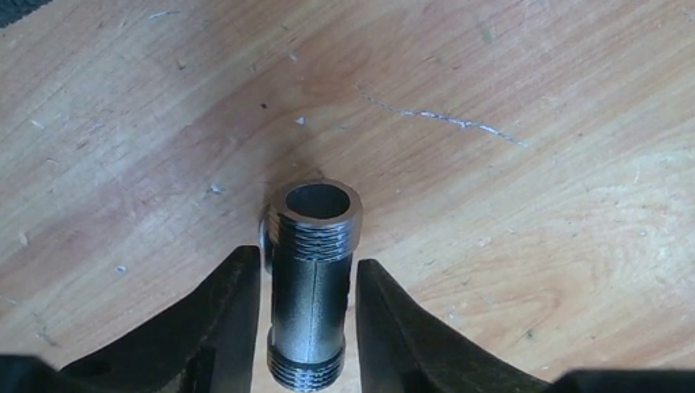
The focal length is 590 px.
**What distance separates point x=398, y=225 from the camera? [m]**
I'd say 0.160 m.

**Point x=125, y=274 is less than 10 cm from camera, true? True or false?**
False

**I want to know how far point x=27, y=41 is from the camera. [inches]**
The camera is 4.9 in from point x=27, y=41.

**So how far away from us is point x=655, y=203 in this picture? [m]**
That's 0.162 m.

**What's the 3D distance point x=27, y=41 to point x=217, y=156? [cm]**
Just about 5.0 cm.

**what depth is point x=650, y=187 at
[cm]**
I'd say 15.9 cm.

